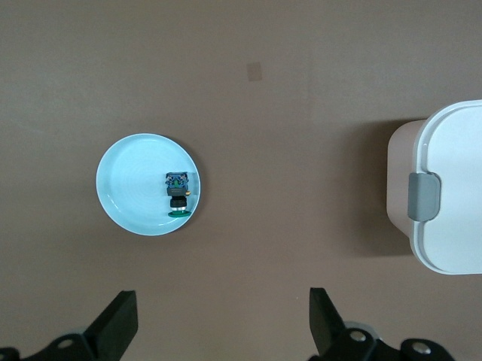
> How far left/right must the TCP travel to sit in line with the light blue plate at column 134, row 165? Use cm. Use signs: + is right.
-18.7
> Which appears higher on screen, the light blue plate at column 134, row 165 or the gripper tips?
The light blue plate at column 134, row 165
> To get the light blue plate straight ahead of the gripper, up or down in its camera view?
up
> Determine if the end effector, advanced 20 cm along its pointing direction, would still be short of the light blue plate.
Yes
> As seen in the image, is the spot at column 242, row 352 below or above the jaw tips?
Below
